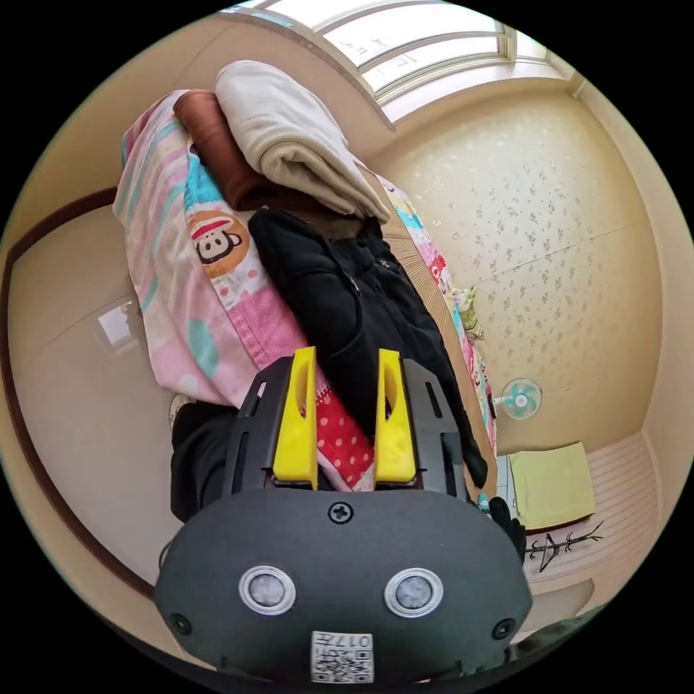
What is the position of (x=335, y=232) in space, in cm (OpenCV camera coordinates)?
(-3.5, -26.8, 40.4)

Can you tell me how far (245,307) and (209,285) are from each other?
0.188 ft

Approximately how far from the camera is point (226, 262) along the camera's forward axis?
211 mm

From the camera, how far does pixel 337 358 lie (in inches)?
9.61

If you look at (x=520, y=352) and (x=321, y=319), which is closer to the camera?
(x=321, y=319)

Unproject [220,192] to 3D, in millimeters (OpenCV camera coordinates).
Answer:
(-185, -227, 196)

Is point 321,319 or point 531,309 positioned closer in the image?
point 321,319

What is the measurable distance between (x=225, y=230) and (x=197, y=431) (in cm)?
28.5

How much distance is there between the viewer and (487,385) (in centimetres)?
218.9

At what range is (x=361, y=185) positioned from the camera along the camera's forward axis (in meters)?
0.32

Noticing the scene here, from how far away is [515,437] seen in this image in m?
2.40

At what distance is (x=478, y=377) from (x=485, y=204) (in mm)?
1788

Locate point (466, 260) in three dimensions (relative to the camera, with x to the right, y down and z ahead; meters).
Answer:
(1.243, -1.001, 1.854)

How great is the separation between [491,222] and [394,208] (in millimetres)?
1334

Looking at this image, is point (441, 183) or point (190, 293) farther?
point (441, 183)

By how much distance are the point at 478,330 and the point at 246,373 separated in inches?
86.72

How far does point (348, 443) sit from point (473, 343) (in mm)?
2231

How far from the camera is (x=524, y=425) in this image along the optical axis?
89.22 inches

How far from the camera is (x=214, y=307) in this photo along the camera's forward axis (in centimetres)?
21.7

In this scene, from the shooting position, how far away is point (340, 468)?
10.33 inches

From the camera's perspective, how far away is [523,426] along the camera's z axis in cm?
228.6
